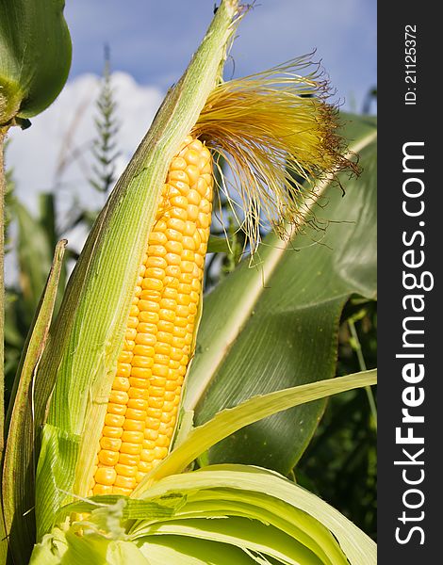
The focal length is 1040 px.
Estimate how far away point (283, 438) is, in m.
0.57
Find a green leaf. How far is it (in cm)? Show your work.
Position in the image: (286, 316)
Edges: (218, 460), (373, 124)
Apparent size = sqrt((373 - 218)^2 + (460 - 124)^2) = 370 px
True size: about 21.9 cm
Depth = focal length * true size / apparent size = 1040 * 21.9 / 370 = 61.6 cm
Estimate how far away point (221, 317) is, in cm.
62.3
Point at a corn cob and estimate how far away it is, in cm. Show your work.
Position in the image: (157, 328)
Edges: (121, 492), (200, 141)
Apparent size = sqrt((200 - 121)^2 + (492 - 141)^2) = 360 px
True size: about 15.8 cm
Depth = focal length * true size / apparent size = 1040 * 15.8 / 360 = 45.6 cm
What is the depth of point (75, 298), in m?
0.45
